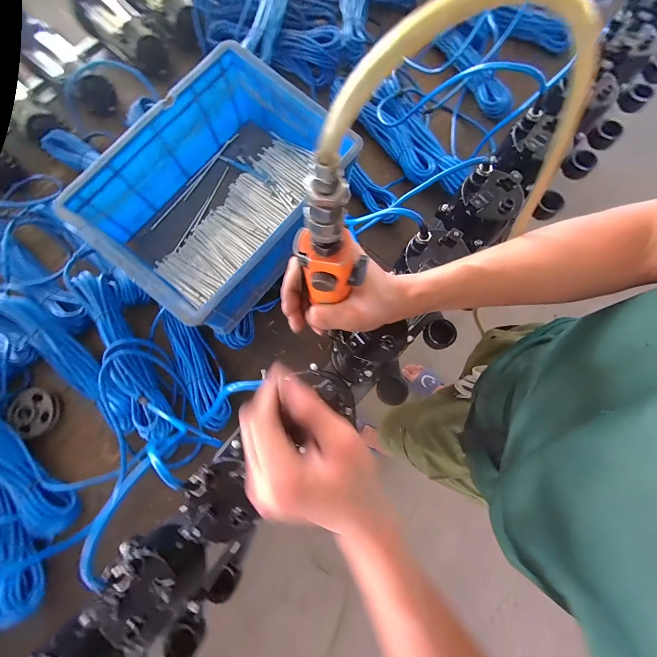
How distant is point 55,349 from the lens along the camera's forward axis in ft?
1.795

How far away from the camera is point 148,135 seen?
47.7cm

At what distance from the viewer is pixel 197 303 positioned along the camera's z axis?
0.495 meters

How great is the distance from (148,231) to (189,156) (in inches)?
6.57

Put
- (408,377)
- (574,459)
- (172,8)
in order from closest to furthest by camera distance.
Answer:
(574,459)
(172,8)
(408,377)

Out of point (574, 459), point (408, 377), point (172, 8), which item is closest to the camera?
point (574, 459)

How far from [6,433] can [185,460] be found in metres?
0.329

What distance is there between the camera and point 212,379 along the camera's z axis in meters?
0.549

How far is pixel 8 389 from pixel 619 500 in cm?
96.3

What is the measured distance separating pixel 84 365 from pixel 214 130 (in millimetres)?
527

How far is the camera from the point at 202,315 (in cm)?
41.5

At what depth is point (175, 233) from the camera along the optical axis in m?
0.591

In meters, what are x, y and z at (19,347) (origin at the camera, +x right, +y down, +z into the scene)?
(-0.620, 0.038, 0.579)

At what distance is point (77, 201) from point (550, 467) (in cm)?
70.6

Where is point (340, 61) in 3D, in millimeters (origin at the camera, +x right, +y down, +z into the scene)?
(30, -654, 706)

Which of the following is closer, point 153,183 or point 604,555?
point 604,555

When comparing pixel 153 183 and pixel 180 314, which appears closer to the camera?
pixel 180 314

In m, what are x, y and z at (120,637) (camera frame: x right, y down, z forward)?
(-0.210, 0.312, 0.291)

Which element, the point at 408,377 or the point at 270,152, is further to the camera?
the point at 408,377

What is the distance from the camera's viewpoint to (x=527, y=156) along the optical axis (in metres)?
0.412

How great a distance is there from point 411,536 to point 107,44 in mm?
1784

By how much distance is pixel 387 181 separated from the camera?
715 mm

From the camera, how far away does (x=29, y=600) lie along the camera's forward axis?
483 mm
